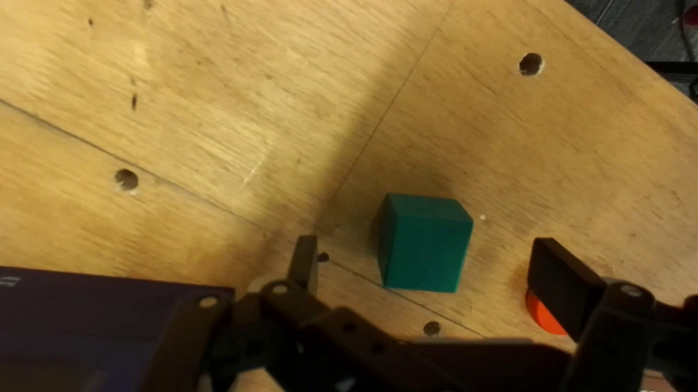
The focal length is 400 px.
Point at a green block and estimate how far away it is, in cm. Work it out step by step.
Pixel: (428, 245)
Opposite edges: (420, 290), (428, 196)
Size in the image = √((428 - 420)² + (290 - 196)²) = 94 px
Actual size ≈ 3.9 cm
Depth = focal length · actual size / size in the image = 400 · 3.9 / 94 = 16.6 cm
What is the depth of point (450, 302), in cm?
19.7
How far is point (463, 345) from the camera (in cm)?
9.6
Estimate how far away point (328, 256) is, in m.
0.184
